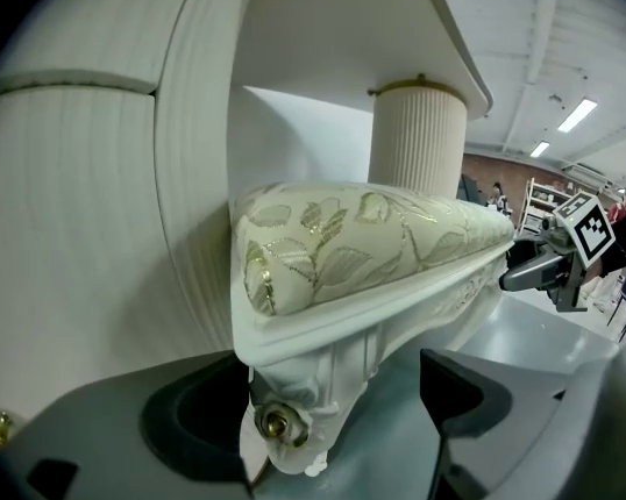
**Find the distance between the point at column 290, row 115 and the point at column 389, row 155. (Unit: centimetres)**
Straight line: 39.9 centimetres.

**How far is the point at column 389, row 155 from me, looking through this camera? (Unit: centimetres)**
Looks like 41.4 centimetres.

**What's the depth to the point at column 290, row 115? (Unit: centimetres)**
I'd estimate 56.7 centimetres.

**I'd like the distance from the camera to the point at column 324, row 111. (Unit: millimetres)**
Estimated at 646 millimetres.

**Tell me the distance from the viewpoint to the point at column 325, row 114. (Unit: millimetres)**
657 millimetres, roughly.

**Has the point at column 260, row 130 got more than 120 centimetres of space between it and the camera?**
nope

